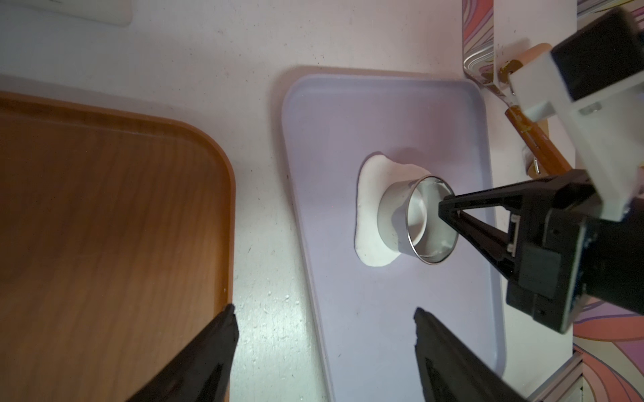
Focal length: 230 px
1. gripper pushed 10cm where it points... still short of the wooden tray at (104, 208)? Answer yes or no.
No.
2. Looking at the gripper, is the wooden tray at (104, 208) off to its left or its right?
left
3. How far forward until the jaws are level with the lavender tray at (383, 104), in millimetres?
170
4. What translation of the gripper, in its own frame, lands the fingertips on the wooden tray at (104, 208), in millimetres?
120 left, 27 up, 46 forward
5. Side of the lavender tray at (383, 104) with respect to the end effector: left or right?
right
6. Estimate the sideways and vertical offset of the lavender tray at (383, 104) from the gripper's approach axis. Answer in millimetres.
59 right, 65 up
